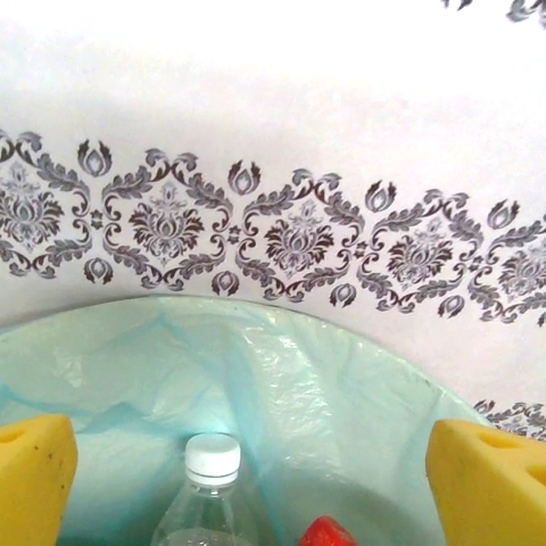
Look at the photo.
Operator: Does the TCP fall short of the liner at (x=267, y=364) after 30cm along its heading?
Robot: Nope.
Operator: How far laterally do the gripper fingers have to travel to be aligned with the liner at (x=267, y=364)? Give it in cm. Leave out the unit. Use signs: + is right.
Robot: 0.8
